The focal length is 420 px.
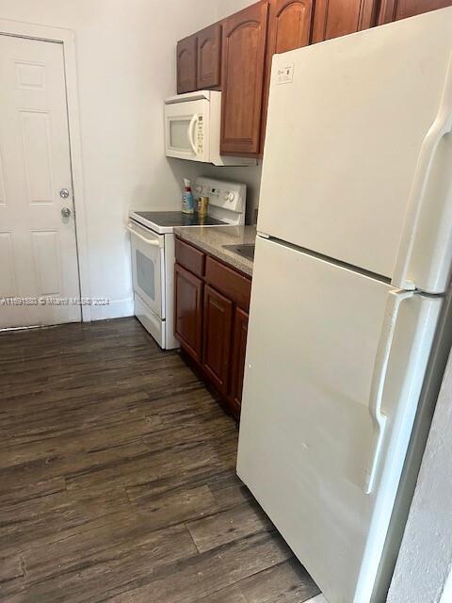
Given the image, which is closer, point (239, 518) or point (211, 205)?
point (239, 518)

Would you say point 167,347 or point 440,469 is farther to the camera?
point 167,347

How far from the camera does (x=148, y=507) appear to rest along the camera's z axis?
1.75 meters

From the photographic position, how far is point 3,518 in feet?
5.44

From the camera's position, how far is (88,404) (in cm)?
241

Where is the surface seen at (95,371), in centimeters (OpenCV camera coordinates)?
(-86, 46, 276)

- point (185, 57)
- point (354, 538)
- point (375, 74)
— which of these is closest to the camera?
point (375, 74)

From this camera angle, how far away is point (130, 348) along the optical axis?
10.2 feet

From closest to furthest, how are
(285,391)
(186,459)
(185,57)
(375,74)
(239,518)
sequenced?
(375,74) → (285,391) → (239,518) → (186,459) → (185,57)

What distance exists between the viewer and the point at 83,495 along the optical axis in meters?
1.79

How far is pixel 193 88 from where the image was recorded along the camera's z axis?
114 inches

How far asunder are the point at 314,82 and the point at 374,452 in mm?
999

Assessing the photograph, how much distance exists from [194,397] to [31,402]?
935mm

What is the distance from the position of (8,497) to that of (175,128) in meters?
2.57

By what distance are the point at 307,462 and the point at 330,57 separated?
119 centimetres

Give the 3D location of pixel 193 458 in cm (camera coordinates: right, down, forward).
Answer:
(-16, 77, 204)

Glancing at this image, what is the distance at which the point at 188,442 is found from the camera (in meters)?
2.14

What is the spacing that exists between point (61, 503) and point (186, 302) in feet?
4.40

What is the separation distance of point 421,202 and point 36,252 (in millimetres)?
3005

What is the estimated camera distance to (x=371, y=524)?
44.2 inches

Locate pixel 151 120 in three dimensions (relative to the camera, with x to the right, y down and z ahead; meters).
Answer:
(-0.58, -1.42, 3.26)

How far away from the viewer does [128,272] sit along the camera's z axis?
3.56m

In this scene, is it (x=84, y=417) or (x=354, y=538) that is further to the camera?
(x=84, y=417)
